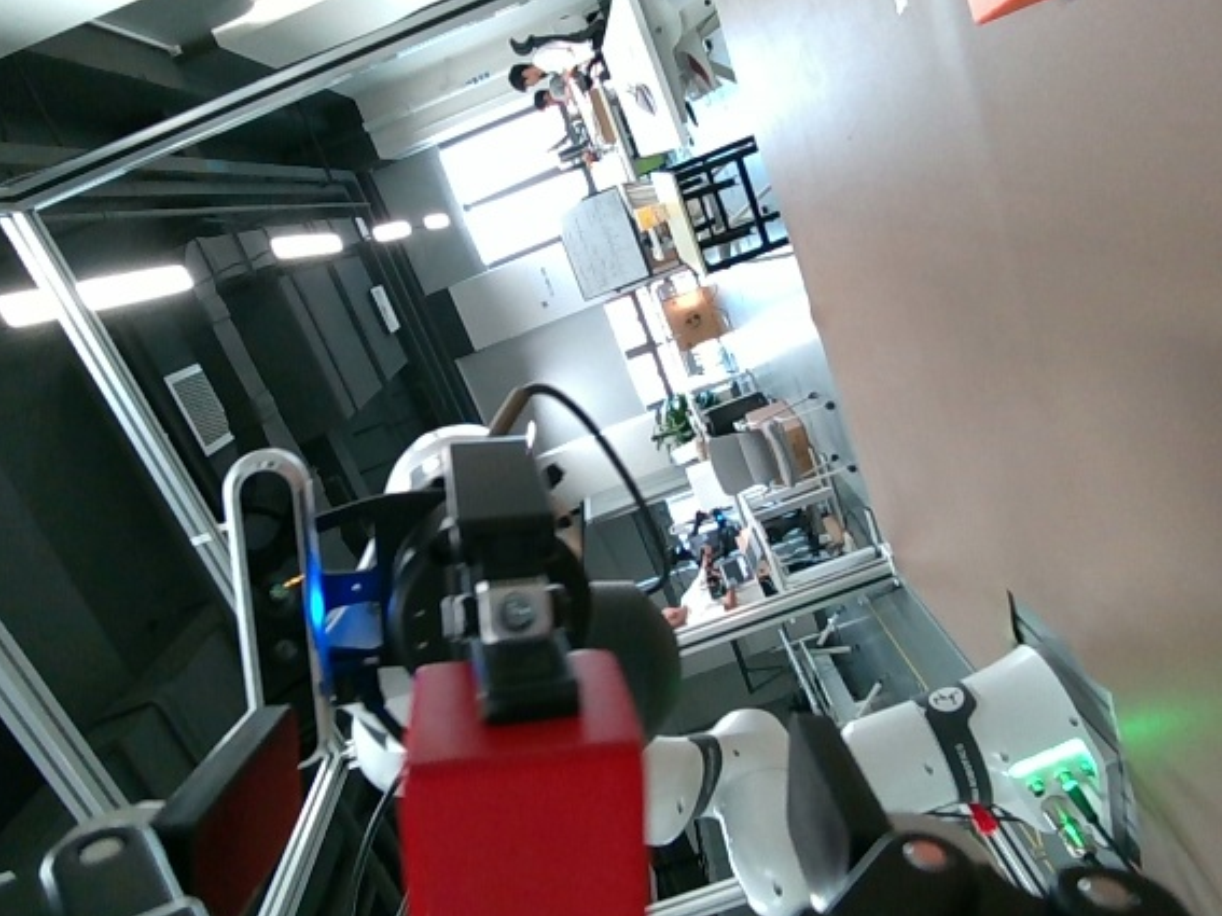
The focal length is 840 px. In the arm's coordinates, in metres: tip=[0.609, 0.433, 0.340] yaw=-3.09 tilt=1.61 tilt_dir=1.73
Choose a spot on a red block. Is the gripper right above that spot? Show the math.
Red block: at (522, 817)
Where the gripper would land: (551, 731)
Error right in the picture ≈ 0.014 m (measured in the arm's xy plane; from this camera angle, the point appears left of the landing spot)
Error up in the picture ≈ 0.003 m
Picture right, in the arm's axes = (cos(yaw), sin(yaw)) = (cos(-3.09), sin(-3.09)) = (-0.999, -0.052)
Picture up, in the arm's axes = (-sin(yaw), cos(yaw)) = (0.052, -0.999)
Move = error right × picture right + error up × picture up = 0.014 × (-0.999, -0.052) + 0.003 × (0.052, -0.999) = (-0.014, -0.004) m
Target = tip + move = (0.609, 0.433) + (-0.014, -0.004) = (0.595, 0.429) m
Length of the move = √((-0.014)² + (-0.004)²) = 0.015 m
Lined up (within 0.02 m)? 0.015 < 0.02, so yes
